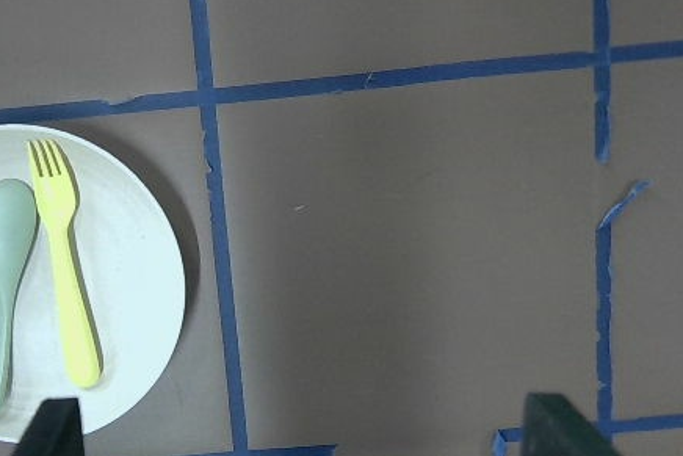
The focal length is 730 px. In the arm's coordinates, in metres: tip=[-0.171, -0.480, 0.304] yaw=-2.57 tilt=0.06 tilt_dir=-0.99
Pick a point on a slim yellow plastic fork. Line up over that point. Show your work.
Slim yellow plastic fork: pixel (55, 190)
Going straight down, the gripper lands at: (277, 231)
Gap right in the picture ~ -0.136 m
Gap up in the picture ~ 0.028 m
Picture right, in the arm's axes = (cos(yaw), sin(yaw)) = (cos(-2.57), sin(-2.57)) = (-0.841, -0.541)
Picture up, in the arm's axes = (-sin(yaw), cos(yaw)) = (0.541, -0.841)
Move = gap right * picture right + gap up * picture up = -0.136 * (-0.841, -0.541) + 0.028 * (0.541, -0.841) = (0.130, 0.050) m
Target = tip + move = (-0.171, -0.480) + (0.130, 0.050) = (-0.041, -0.430) m
Length of the move = sqrt(0.130**2 + 0.050**2) = 0.139 m
Already lined up (within 0.02 m)? 0.139 >= 0.02, so no
